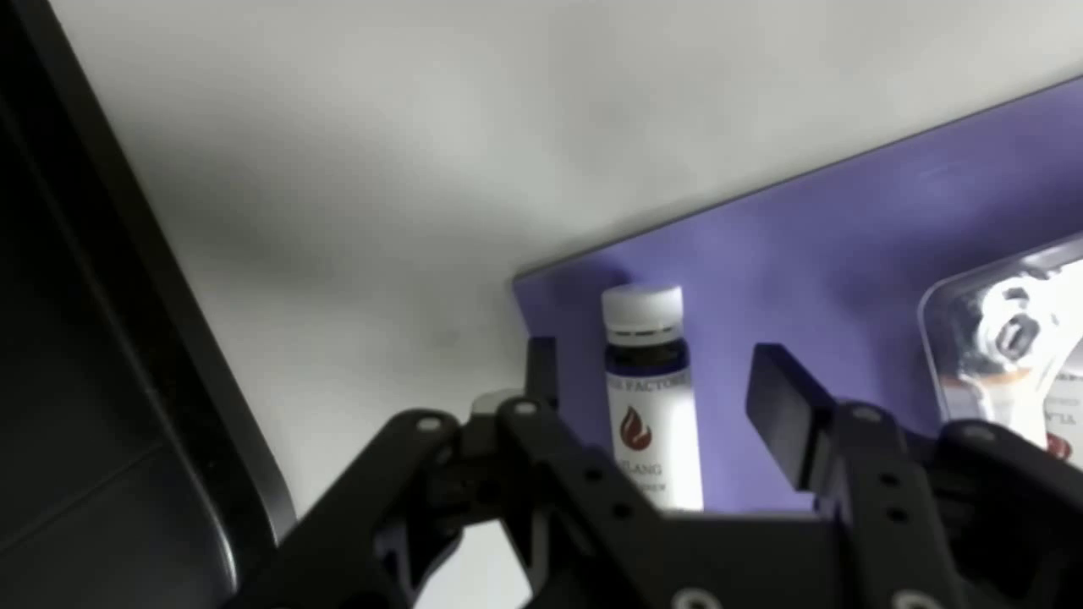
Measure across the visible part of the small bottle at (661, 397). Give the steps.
Real size ≈ 2.2 cm
Edge pixels: (607, 402), (693, 395)
Apparent size = √((693 − 607)² + (402 − 395)²) = 86 px
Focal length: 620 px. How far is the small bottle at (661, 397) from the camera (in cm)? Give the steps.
Distance = focal length × real size ÷ apparent size = 620 × 2.2 ÷ 86 = 15.9 cm
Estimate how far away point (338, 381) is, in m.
0.180
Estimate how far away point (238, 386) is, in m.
0.179
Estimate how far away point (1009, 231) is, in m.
0.177
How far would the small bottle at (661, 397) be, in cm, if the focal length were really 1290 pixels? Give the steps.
Distance = focal length × real size ÷ apparent size = 1290 × 2.2 ÷ 86 = 33.0 cm
